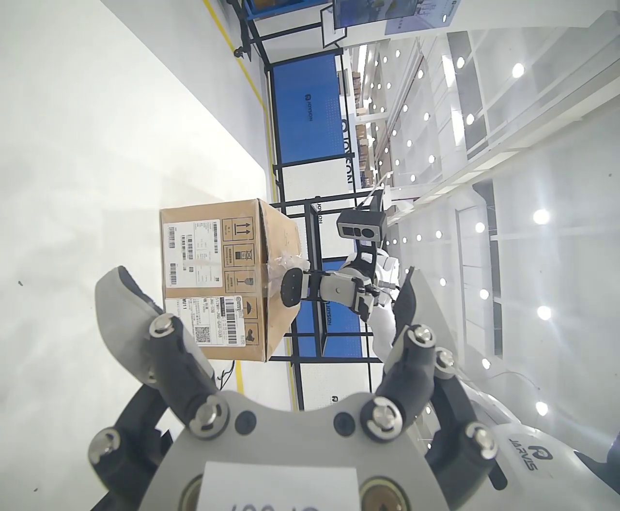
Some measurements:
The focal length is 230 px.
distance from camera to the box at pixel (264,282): 335 millimeters
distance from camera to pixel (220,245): 340 millimeters
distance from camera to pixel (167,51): 1316 millimeters
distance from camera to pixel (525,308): 3428 millimeters
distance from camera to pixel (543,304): 3143 millimeters
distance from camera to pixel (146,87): 334 millimeters
